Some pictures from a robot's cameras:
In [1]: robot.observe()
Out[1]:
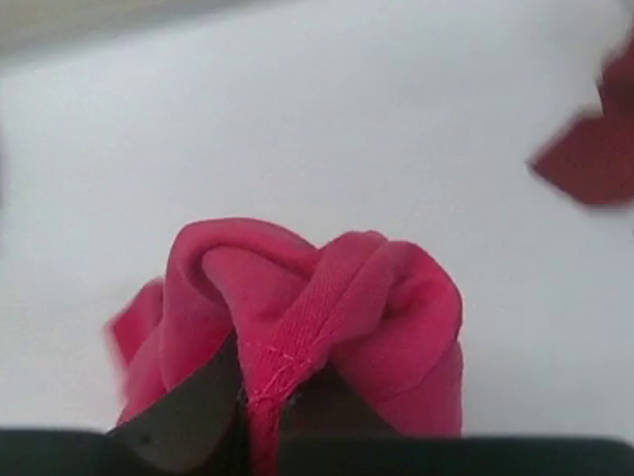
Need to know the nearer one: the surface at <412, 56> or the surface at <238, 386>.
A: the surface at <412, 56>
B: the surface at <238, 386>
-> B
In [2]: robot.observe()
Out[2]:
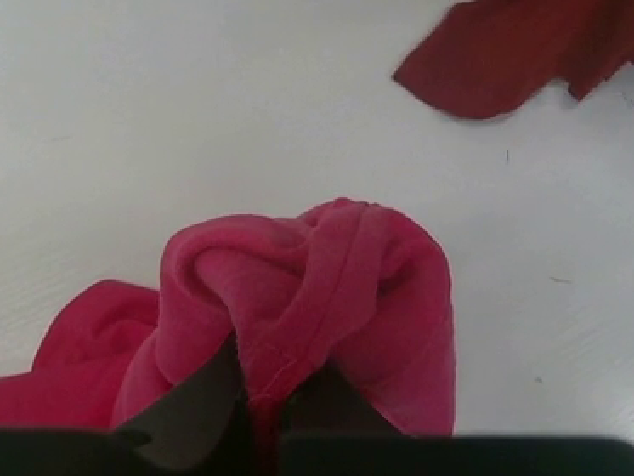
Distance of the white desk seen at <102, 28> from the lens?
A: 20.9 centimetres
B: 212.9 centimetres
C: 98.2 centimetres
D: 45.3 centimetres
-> D
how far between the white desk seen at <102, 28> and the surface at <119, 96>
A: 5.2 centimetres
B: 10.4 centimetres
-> A
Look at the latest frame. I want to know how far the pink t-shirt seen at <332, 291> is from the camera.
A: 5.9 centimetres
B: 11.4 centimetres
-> B
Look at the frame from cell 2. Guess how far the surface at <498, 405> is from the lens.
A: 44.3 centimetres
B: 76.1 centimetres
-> A
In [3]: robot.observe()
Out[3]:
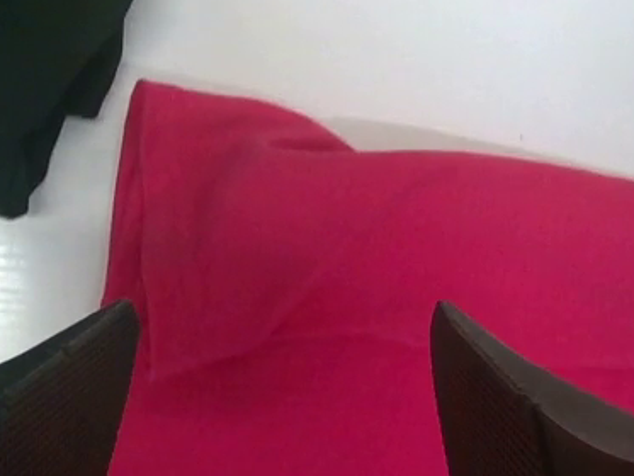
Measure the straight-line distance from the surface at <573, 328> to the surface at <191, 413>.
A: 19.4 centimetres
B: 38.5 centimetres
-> A
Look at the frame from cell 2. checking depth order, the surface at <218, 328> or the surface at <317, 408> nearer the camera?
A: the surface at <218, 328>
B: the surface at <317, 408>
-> B
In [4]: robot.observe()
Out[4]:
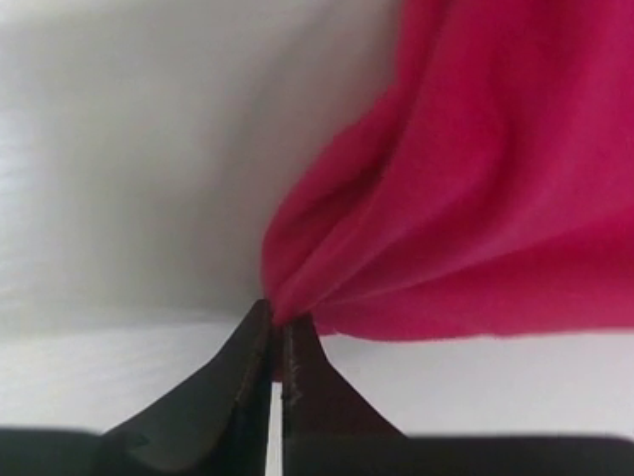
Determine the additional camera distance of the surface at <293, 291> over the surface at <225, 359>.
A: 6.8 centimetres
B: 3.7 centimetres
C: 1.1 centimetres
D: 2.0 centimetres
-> B
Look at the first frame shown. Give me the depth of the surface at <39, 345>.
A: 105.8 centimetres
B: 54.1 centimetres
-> B
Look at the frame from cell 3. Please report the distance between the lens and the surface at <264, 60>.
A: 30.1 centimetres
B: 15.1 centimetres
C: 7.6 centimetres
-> A
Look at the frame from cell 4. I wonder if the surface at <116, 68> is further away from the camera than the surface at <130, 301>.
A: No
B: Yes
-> A
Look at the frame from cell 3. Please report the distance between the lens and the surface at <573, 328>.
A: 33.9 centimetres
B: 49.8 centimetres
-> A
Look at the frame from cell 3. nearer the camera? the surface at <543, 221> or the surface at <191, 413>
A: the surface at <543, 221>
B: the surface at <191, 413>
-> B
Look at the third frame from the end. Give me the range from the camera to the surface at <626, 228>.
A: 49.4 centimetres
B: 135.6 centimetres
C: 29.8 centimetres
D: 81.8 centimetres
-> A
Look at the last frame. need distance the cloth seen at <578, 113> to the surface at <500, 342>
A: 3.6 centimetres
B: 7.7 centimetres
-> B
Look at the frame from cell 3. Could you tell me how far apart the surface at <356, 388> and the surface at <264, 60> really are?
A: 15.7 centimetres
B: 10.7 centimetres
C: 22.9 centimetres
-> A
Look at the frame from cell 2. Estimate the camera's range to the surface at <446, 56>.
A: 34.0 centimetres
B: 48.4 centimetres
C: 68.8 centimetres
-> B
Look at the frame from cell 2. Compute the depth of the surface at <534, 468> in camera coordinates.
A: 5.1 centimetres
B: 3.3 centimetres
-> B
